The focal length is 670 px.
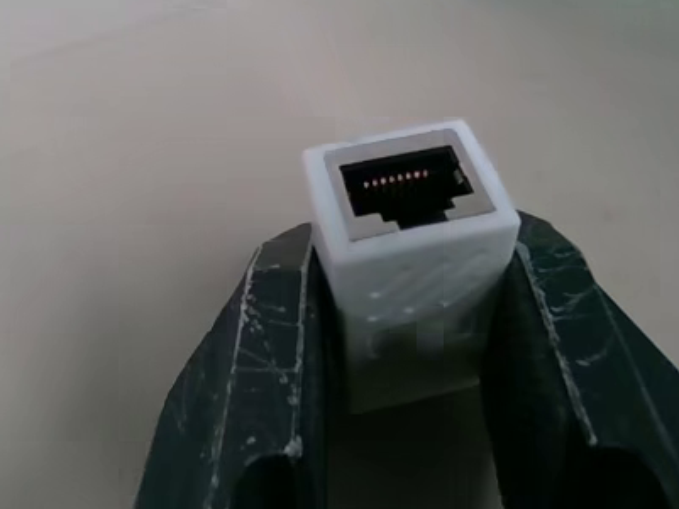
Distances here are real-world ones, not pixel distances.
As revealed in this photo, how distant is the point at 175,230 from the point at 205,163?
18mm

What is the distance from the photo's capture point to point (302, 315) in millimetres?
70

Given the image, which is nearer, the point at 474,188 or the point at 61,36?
the point at 474,188

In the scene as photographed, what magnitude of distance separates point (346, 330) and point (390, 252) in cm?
1.3

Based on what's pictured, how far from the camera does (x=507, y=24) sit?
0.483 feet

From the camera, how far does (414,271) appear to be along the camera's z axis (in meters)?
0.074

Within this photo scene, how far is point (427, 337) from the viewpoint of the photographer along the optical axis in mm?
81

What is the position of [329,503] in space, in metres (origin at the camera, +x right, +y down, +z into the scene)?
(-0.001, 0.029, 0.080)

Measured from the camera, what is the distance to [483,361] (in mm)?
86

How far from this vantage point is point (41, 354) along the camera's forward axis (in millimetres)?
97

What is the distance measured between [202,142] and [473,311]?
6.6 cm

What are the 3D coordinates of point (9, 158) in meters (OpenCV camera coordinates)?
(-0.062, -0.018, 0.123)

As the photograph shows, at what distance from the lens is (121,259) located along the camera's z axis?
0.345ft

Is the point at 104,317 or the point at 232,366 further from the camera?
the point at 104,317

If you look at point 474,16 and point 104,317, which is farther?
point 474,16

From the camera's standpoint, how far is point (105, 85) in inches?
5.38

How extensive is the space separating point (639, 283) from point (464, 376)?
2.6 cm
